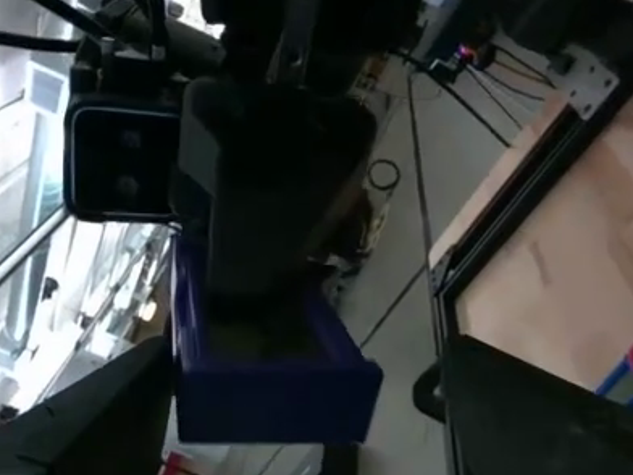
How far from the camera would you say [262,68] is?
180 millimetres

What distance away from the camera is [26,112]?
4.011m

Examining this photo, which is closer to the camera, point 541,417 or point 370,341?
point 541,417

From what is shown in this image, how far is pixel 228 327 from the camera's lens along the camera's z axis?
0.107 metres

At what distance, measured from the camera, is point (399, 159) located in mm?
4888

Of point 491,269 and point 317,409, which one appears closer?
point 317,409

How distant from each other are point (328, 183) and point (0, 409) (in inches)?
215.40

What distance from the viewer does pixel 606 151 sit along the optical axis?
23.01 inches

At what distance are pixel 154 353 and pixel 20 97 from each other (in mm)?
4558

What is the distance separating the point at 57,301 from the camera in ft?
15.164

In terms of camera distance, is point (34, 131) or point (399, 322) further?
point (34, 131)

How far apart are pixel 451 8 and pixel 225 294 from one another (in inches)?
38.52

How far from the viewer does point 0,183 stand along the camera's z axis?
3.986 meters

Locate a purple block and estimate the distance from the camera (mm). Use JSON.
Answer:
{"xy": [275, 364], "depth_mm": 94}

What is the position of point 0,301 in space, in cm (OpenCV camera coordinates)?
(-281.5, 56.5, 436.8)

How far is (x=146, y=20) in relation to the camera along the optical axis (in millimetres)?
245

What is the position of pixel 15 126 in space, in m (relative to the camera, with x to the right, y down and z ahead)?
(-2.371, -0.876, 3.928)

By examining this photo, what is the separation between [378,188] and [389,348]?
218.3 centimetres
